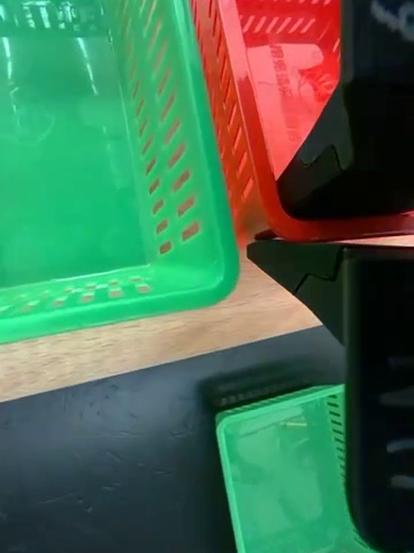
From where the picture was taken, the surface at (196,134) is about 87 millimeters away.
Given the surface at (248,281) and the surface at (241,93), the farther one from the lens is the surface at (248,281).
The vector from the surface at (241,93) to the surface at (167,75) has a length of 27 millimeters.
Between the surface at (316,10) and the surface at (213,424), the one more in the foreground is the surface at (316,10).
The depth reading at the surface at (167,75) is 101 millimeters.
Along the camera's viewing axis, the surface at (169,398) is 278 millimeters out.
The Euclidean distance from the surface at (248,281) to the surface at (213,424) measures 175 millimeters.
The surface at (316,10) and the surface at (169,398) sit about 249 millimeters from each other.
